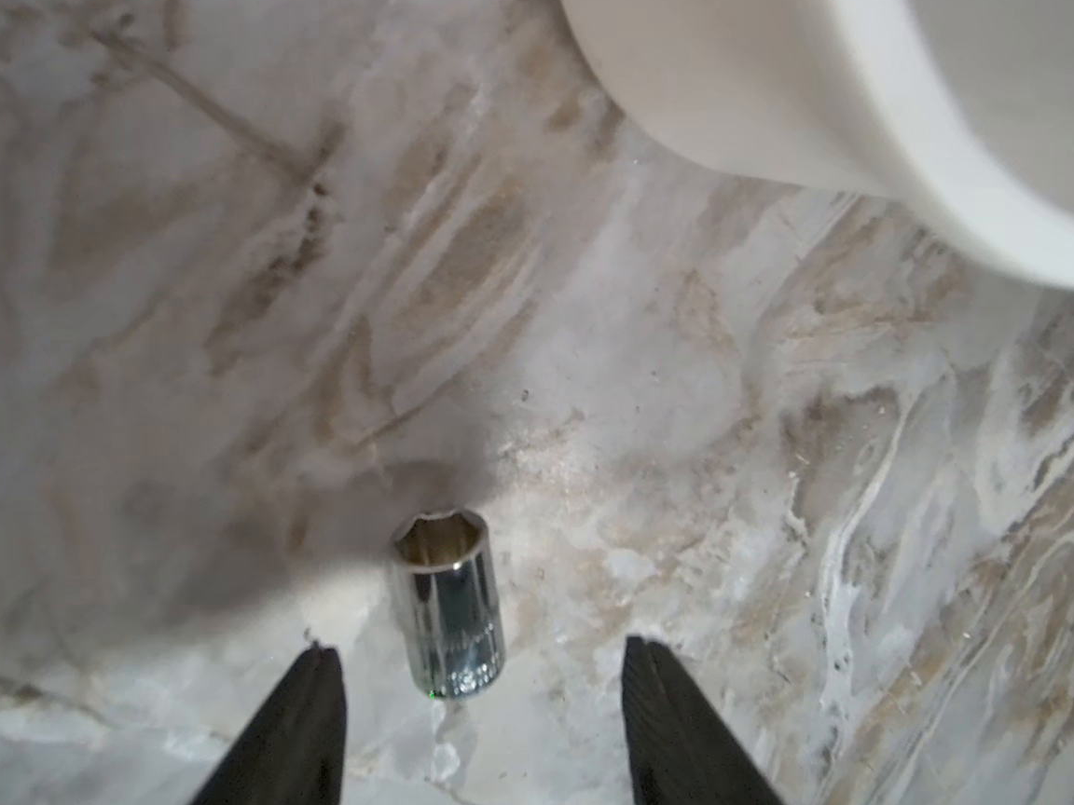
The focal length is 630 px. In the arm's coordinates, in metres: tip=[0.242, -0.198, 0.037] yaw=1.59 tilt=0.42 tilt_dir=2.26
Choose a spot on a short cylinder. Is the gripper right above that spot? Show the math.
Short cylinder: at (448, 592)
Where the gripper would land: (464, 626)
Gap right in the picture ≈ -0.003 m
Gap up in the picture ≈ 0.007 m
Picture right, in the arm's axes = (cos(yaw), sin(yaw)) = (cos(1.59), sin(1.59)) = (-0.019, 1.000)
Picture up, in the arm's axes = (-sin(yaw), cos(yaw)) = (-1.000, -0.019)
Move = gap right × picture right + gap up × picture up = -0.003 × (-0.019, 1.000) + 0.007 × (-1.000, -0.019) = (-0.007, -0.003) m
New position = tip + move = (0.242, -0.198) + (-0.007, -0.003) = (0.235, -0.201) m
Distance to move = √((-0.007)² + (-0.003)²) = 0.008 m
Lined up (within 0.02 m)? 0.008 < 0.02, so yes
